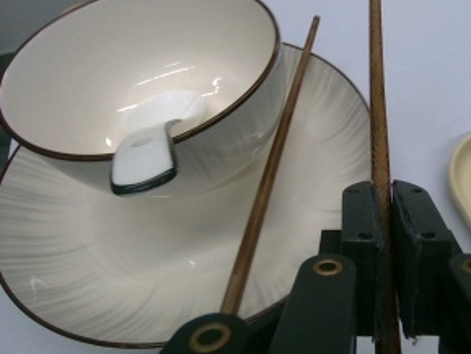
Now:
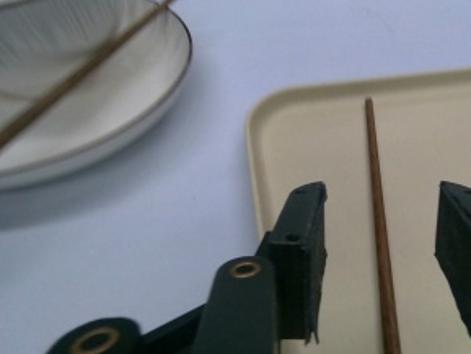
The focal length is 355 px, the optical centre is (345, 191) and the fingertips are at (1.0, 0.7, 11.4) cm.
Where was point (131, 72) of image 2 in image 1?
[301, 125]
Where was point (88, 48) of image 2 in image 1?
[275, 124]
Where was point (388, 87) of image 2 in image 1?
out of view
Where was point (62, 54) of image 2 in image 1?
[258, 140]
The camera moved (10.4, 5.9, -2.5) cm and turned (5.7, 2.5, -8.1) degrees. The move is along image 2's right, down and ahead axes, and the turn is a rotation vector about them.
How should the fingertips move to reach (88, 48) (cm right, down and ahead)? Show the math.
Match in image 1: (275, 124)
Lens distortion: small
Corrected for the turn = (275, 124) rotated by (-5.7, -2.5, 8.1) degrees = (268, 149)
Shift in x = 268 - 88 = 180 px
Pixels from centre = 268 - 345 = -77 px
Depth = (focal length * move right - pixels from centre * move ahead) / shift = (355 * 10.4 - (-77) * (-2.5)) / 180 = (3692 - 192.5) / 180 = 3499.5 / 180 = 19.4 cm
Right of the camera ≈ -14.2 cm
Down from the camera ≈ -7.9 cm
Offset = (right, down, depth) - fingertips = (-14.2, -7.9, 19.4) - (1.0, 0.7, 11.4) = (-15.2, -8.6, 8.0) cm
Between the fingers? no
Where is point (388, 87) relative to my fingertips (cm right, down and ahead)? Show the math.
Match in image 1: out of view, so can't triangulate
Estimated depth ≈ 24.3 cm
Right of the camera = (x - centre x) * depth / focal length = (388 - 345) * 24.3 / 355 = 2.9 cm
Down from the camera = (y - centre y) * depth / focal length = (87 - 191) * 24.3 / 355 = -7.1 cm
Offset = (right, down, depth) - fingertips = (2.9, -7.1, 24.3) - (1.0, 0.7, 11.4) = (1.9, -7.8, 12.9) cm
Between the fingers? no
